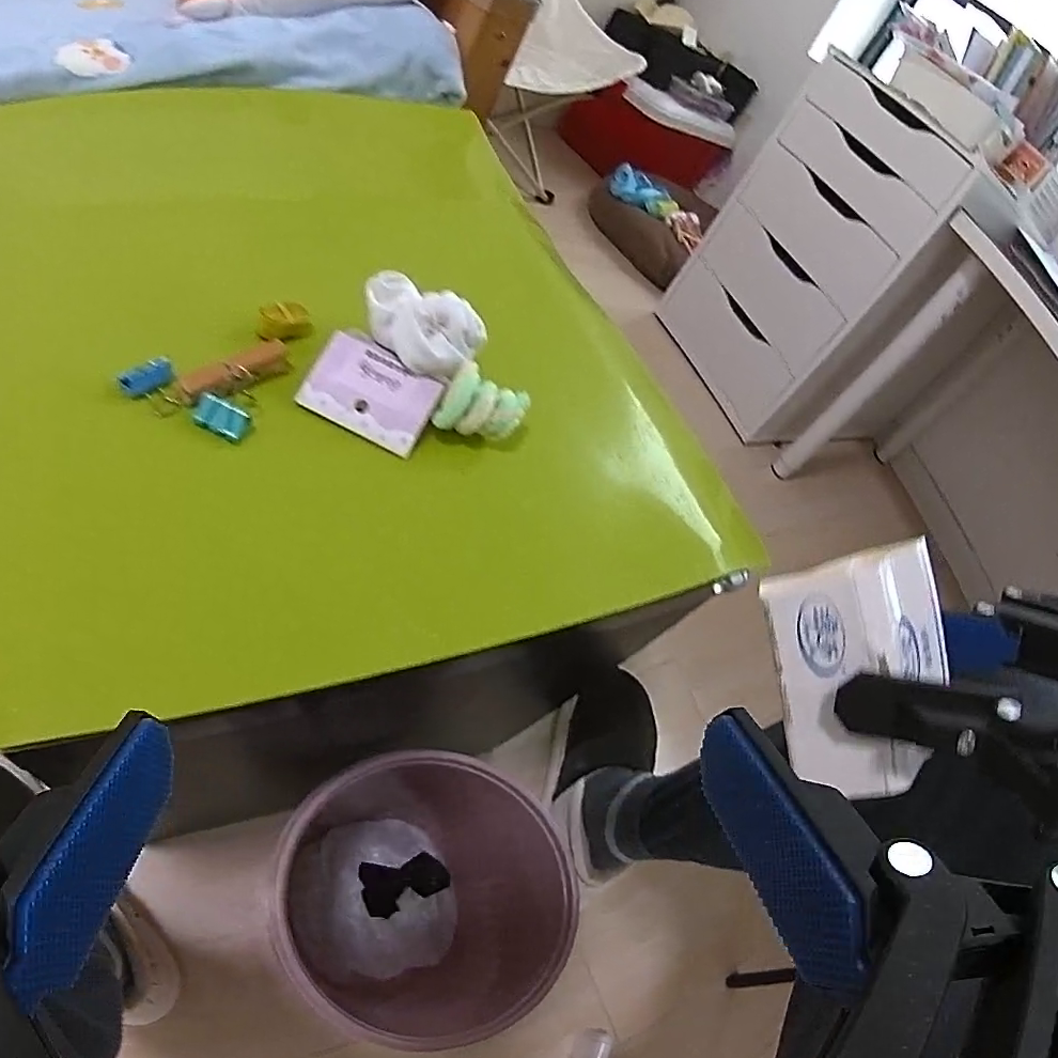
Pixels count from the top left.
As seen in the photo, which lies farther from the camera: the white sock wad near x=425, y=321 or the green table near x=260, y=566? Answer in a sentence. Given the white sock wad near x=425, y=321 and the green table near x=260, y=566, the farther one from the lens is the white sock wad.
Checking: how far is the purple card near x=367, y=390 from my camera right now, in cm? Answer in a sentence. The purple card near x=367, y=390 appears at a camera distance of 32.5cm.
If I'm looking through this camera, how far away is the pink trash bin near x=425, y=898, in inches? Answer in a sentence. Measured from the camera, the pink trash bin near x=425, y=898 is 21.1in away.
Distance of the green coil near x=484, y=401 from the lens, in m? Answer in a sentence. The green coil near x=484, y=401 appears at a camera distance of 0.328m.
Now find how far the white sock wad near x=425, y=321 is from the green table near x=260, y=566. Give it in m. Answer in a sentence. The distance from the green table near x=260, y=566 to the white sock wad near x=425, y=321 is 0.151m.
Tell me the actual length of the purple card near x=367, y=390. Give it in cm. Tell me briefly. At its longest, the purple card near x=367, y=390 measures roughly 6.6cm.
